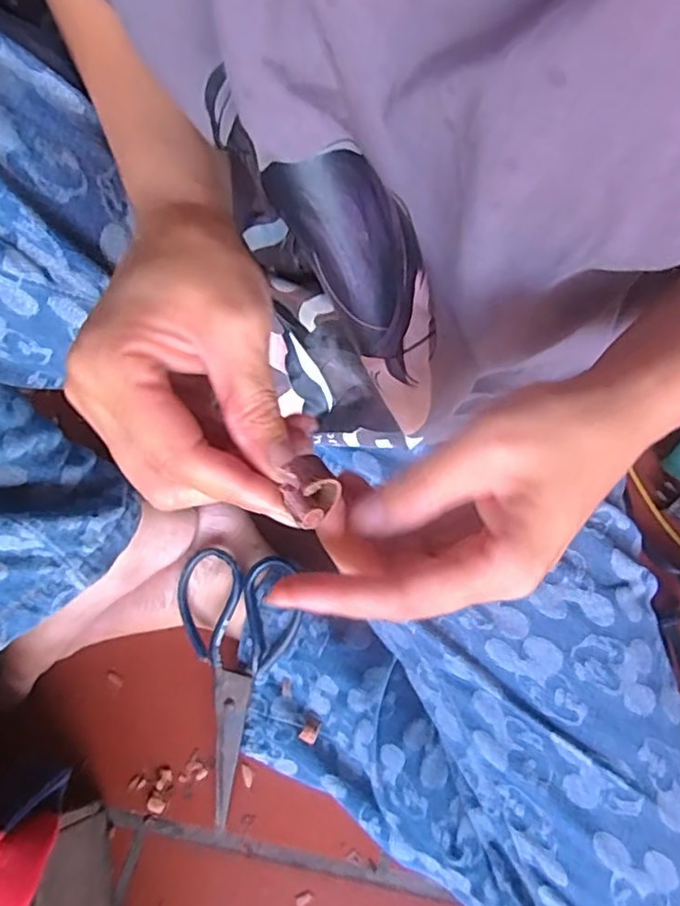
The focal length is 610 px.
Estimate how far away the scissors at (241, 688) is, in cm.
47.1
